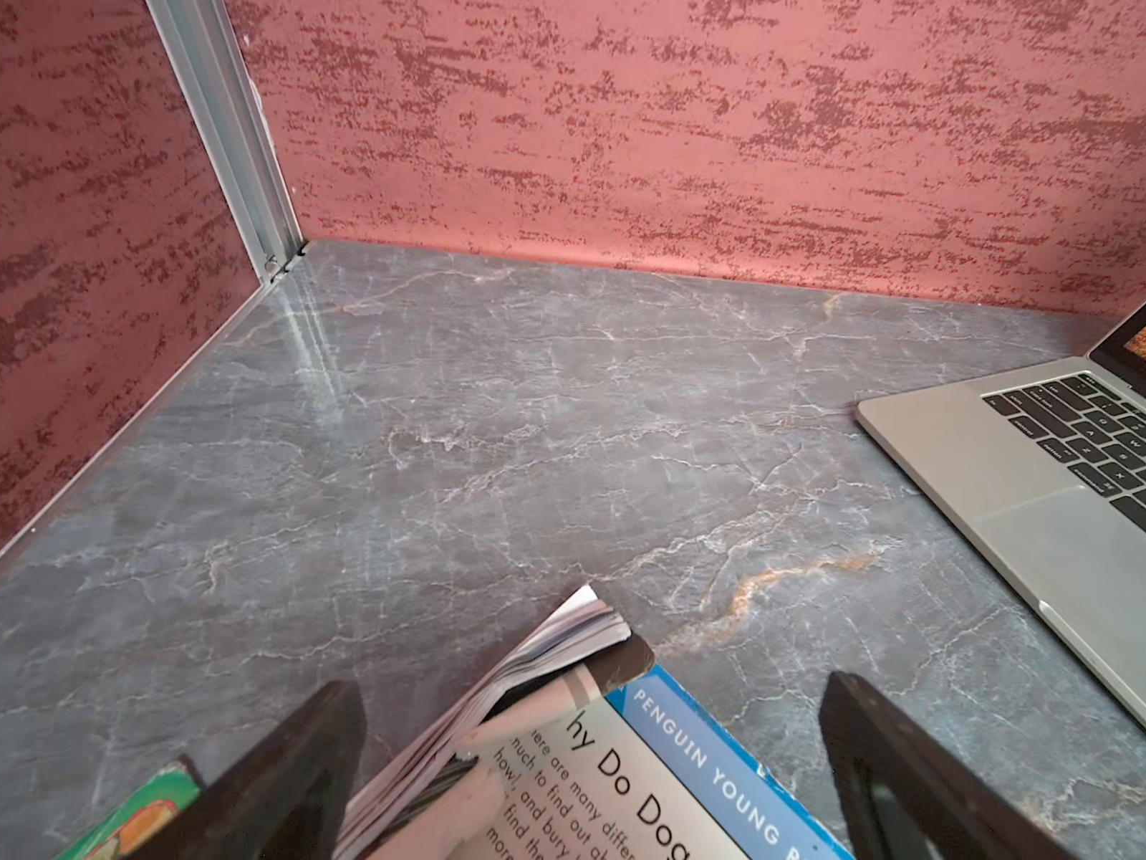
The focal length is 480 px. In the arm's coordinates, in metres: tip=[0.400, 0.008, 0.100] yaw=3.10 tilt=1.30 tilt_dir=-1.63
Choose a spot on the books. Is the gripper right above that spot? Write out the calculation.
Books: at (654, 789)
Going straight down, the gripper lands at: (570, 804)
Error right in the picture ≈ 0.027 m
Error up in the picture ≈ 0.004 m
Picture right, in the arm's axes = (cos(yaw), sin(yaw)) = (cos(3.10), sin(3.10)) = (-0.999, 0.042)
Picture up, in the arm's axes = (-sin(yaw), cos(yaw)) = (-0.042, -0.999)
Move = error right × picture right + error up × picture up = 0.027 × (-0.999, 0.042) + 0.004 × (-0.042, -0.999) = (-0.027, -0.003) m
New position = tip + move = (0.400, 0.008) + (-0.027, -0.003) = (0.373, 0.005) m
Distance to move = √((-0.027)² + (-0.003)²) = 0.027 m
Lined up (within 0.02 m)? 0.027 ≥ 0.02, so no
